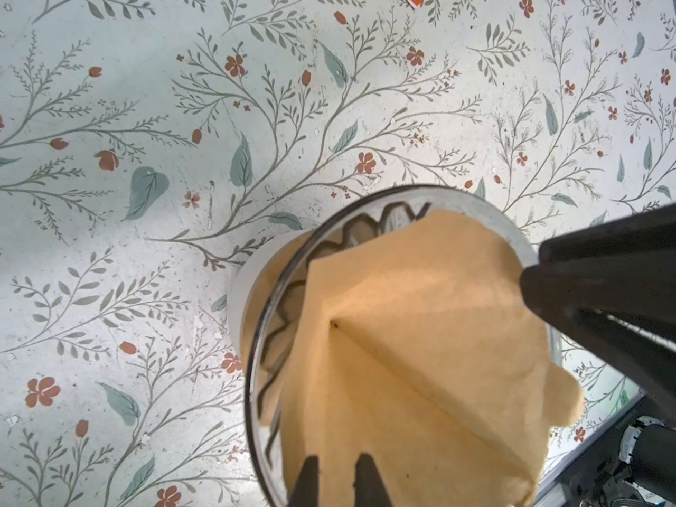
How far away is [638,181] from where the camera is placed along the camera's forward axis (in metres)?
0.38

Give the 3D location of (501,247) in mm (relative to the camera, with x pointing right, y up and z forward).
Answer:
(54, 2, 118)

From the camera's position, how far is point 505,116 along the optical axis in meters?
0.32

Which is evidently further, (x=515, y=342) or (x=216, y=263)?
(x=216, y=263)

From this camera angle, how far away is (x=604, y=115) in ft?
1.18

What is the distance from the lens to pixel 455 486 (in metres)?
0.12

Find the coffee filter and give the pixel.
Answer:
[422, 367]

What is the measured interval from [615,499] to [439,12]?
44.8 cm

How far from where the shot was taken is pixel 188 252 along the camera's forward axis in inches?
8.91

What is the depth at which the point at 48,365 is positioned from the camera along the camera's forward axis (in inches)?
7.84

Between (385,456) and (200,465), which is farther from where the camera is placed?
(200,465)

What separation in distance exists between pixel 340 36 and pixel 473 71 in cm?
11.9

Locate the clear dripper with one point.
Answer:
(275,335)

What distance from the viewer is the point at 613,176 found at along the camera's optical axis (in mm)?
364

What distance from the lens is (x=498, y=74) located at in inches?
12.39

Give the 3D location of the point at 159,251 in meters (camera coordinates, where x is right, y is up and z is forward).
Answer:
(-0.111, 0.000, 0.221)

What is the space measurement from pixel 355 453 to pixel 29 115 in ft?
0.78

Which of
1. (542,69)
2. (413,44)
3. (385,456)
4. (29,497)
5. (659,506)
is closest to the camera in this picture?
(385,456)

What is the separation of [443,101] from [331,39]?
0.328ft
